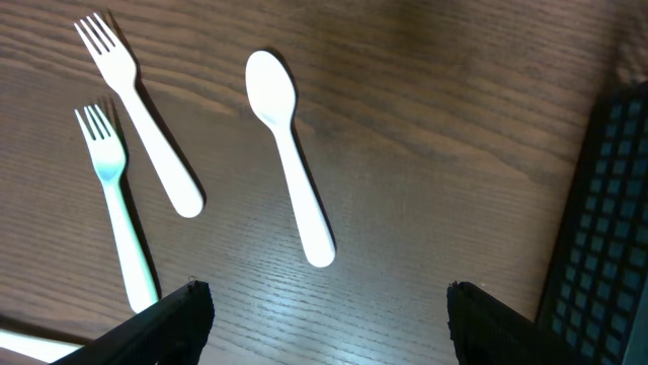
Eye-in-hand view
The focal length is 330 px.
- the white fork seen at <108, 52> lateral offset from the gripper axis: 16.1 cm to the left
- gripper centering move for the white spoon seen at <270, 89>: 3.9 cm to the left, then 2.9 cm up
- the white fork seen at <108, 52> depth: 24.2 cm
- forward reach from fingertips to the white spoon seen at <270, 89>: 16.9 cm
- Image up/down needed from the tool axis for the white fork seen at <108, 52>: Up
